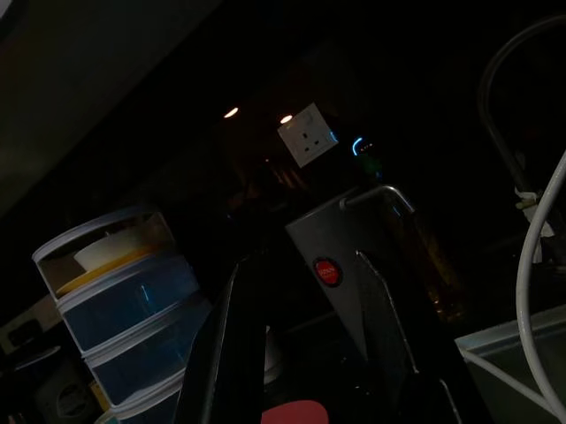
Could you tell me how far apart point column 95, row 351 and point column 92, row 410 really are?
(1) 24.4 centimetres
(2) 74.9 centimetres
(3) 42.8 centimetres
1
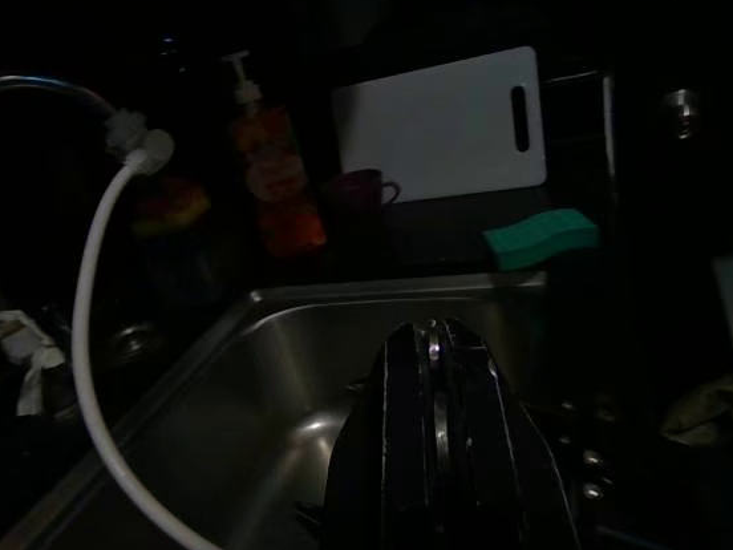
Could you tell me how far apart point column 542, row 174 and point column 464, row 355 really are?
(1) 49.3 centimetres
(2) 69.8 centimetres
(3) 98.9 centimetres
2
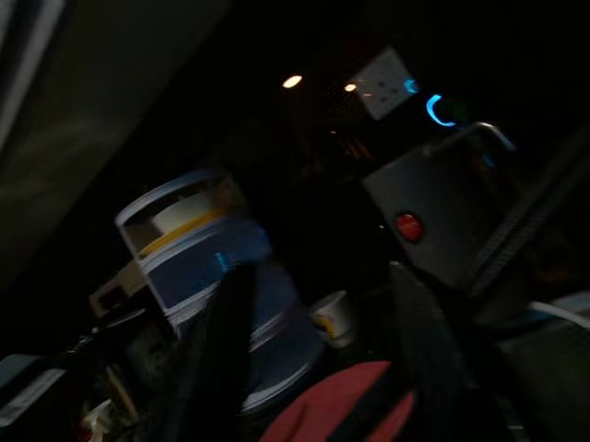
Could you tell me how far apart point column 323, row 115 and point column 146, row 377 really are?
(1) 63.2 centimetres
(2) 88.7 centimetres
1
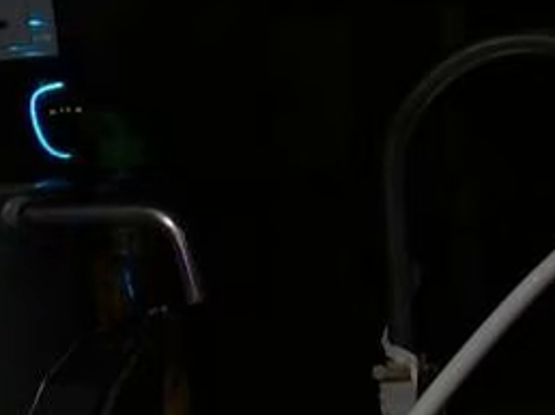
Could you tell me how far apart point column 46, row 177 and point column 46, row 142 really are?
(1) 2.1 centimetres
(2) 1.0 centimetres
1
